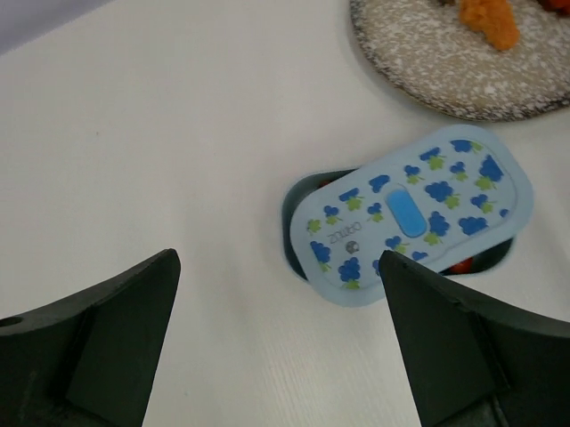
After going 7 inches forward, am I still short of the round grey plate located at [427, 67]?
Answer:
Yes
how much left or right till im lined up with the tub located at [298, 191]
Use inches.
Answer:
Right 0.5 inches
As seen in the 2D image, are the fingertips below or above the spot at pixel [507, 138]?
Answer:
Below
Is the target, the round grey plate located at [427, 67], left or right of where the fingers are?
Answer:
Right
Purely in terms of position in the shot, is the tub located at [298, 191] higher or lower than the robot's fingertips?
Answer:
Higher
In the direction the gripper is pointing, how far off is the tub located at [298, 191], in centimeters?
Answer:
14.1 centimeters
